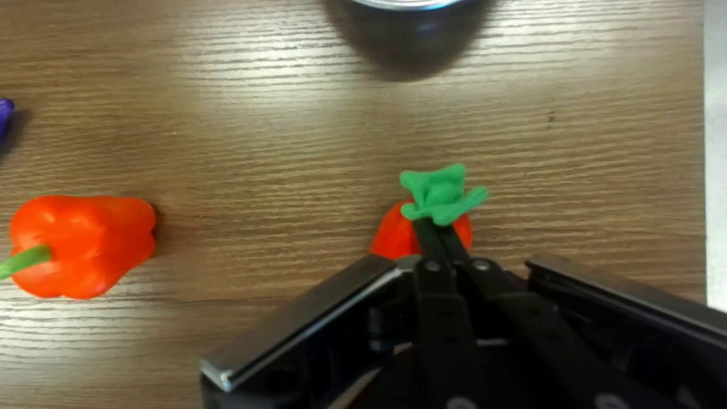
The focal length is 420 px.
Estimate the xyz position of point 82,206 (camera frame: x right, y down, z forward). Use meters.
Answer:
(-0.128, 0.000, 0.189)

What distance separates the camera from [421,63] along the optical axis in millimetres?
211

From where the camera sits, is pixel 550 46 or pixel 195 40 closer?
pixel 550 46

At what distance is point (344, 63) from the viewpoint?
215 mm

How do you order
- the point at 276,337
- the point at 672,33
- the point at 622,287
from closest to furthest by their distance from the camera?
the point at 276,337, the point at 622,287, the point at 672,33

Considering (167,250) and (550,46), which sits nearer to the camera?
(550,46)

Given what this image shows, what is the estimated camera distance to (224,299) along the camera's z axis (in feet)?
0.75

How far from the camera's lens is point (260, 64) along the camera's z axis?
0.723 ft

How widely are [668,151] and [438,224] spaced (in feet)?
0.42

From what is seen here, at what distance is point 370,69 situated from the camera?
0.21 meters

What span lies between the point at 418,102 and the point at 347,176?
0.05 metres

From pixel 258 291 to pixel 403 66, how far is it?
0.14 metres

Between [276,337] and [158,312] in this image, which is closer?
[276,337]

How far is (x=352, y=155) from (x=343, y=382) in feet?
0.43

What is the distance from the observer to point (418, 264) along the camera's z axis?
130mm

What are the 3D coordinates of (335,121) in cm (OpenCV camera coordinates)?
(-1.5, -4.4, 21.7)

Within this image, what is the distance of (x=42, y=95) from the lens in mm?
234

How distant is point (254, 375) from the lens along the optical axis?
84mm

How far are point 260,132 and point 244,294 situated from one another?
8.9 centimetres

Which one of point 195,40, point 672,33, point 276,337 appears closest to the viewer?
point 276,337

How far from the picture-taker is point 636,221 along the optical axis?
0.665 feet

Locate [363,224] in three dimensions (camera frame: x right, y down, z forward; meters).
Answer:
(-0.001, 0.010, 0.218)

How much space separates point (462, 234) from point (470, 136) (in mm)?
61
